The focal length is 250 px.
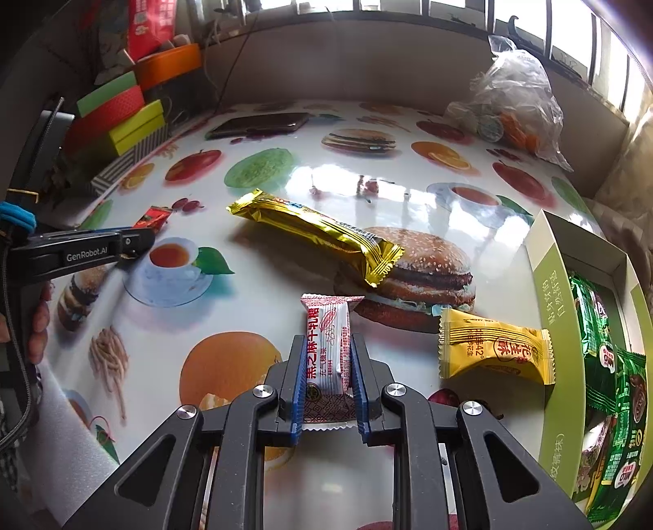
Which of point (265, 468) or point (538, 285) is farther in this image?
point (538, 285)

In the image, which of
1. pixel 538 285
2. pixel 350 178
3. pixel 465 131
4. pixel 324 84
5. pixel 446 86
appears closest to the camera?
pixel 538 285

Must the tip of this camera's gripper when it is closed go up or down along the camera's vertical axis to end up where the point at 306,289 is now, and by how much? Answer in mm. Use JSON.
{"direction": "up", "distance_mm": 29}

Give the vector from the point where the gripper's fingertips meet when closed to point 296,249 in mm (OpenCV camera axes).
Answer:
(-21, -56, 44)

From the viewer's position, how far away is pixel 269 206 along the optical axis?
0.171m

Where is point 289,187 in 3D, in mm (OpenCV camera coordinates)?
(-33, -83, 221)

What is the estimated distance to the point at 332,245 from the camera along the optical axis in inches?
6.04

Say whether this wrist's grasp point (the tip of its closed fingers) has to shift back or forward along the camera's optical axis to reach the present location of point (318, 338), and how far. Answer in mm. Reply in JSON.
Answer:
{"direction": "back", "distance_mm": 18}

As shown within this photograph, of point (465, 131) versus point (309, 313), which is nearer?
point (309, 313)

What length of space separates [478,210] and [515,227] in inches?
1.62

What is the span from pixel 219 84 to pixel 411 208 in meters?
0.591

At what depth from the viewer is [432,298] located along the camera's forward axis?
0.143m

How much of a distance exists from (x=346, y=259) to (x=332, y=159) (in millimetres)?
151

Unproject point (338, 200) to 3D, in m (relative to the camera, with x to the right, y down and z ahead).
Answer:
(0.011, -0.065, 0.205)

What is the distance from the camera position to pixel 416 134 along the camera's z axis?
30.2 cm

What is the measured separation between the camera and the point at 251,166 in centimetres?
25.6

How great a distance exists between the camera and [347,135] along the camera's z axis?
0.295 metres

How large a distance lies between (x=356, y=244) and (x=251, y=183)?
0.147 meters

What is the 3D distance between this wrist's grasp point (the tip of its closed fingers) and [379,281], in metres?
0.048

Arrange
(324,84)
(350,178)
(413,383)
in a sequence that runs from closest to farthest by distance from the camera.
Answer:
1. (413,383)
2. (350,178)
3. (324,84)

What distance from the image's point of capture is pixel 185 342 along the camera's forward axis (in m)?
0.134

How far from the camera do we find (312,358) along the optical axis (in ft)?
0.345

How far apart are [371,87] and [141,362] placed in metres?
0.580

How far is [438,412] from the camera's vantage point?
0.068 meters

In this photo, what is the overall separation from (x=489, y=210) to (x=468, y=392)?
169 millimetres

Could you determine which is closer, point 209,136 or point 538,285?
point 538,285

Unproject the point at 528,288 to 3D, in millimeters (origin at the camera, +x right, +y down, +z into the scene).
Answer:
(150, 8, 141)
